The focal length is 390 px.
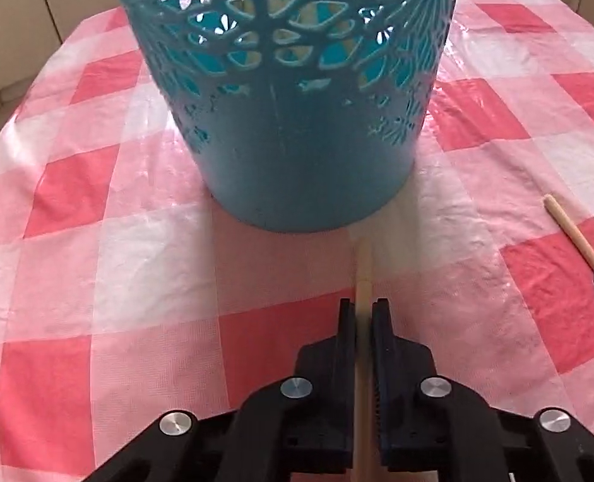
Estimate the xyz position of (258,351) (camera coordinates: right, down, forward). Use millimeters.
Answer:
(-14, 38, 129)

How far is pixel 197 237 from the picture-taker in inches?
6.24

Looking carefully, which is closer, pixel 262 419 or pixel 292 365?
pixel 262 419

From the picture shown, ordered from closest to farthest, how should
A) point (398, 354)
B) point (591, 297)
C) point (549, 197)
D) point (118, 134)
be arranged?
1. point (398, 354)
2. point (591, 297)
3. point (549, 197)
4. point (118, 134)

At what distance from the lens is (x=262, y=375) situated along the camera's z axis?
0.407 ft

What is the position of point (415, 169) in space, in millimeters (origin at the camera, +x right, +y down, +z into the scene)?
(53, -32, 166)

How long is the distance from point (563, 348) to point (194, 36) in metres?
0.151

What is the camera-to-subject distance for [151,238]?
16.1 cm

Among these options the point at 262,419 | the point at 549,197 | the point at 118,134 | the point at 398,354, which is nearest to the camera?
the point at 262,419

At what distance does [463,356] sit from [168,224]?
0.129 meters

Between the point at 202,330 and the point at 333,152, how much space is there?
0.077 meters

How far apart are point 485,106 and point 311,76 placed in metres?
0.142

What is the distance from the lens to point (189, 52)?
0.086 metres

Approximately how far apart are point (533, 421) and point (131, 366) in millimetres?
128

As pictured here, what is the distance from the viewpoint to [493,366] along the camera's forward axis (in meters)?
0.114

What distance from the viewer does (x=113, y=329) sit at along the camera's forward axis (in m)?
0.138

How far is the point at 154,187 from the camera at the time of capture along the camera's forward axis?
177mm

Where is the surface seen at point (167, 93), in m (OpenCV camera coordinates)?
(-0.042, -0.045, 0.111)

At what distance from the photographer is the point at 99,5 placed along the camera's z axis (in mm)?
910

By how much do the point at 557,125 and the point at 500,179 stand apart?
6.4 centimetres

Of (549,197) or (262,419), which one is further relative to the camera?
(549,197)

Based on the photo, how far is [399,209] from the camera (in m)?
0.155

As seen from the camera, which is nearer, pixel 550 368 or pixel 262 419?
pixel 262 419
